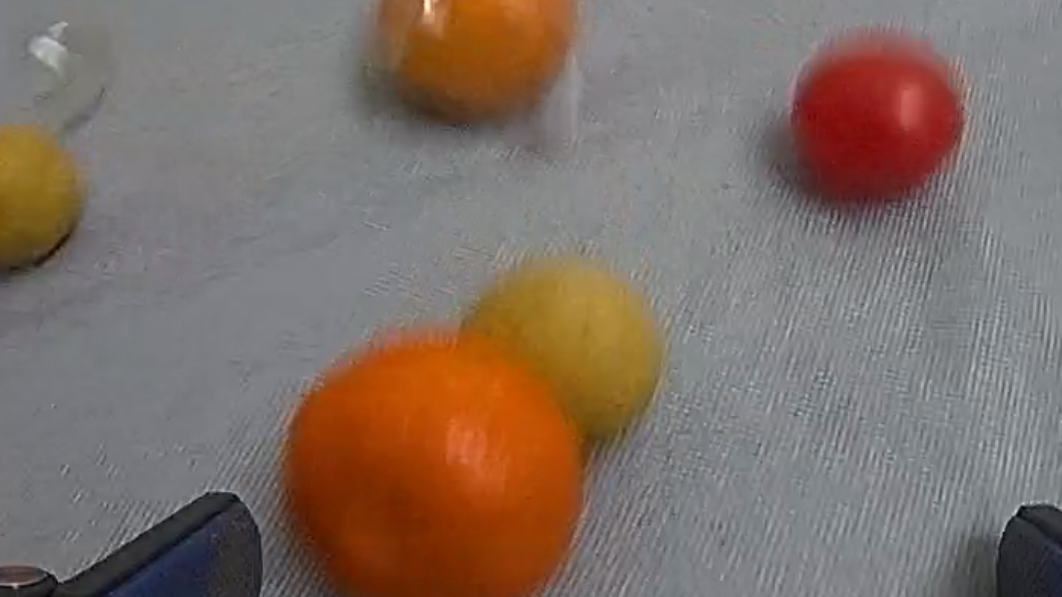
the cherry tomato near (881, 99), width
0.029 metres
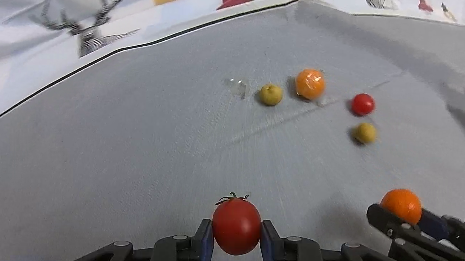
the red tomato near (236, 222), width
0.025 metres
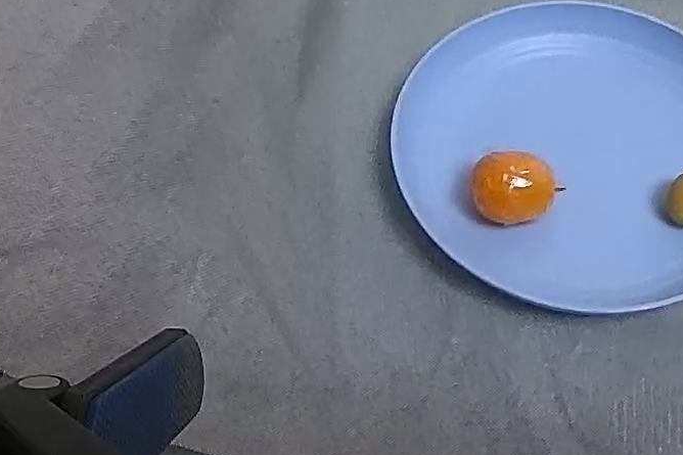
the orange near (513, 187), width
0.041 metres
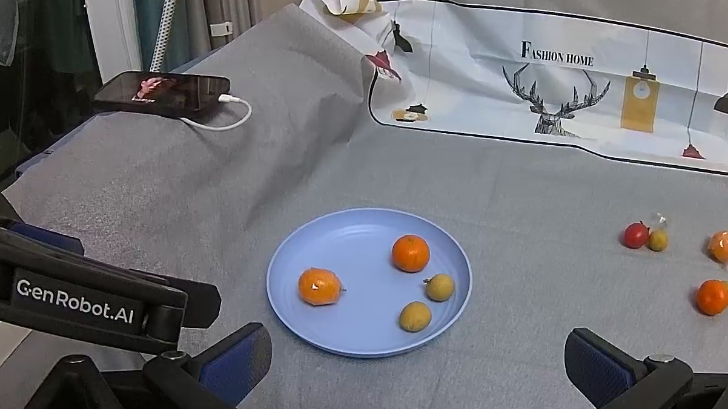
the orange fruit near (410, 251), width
0.037 metres
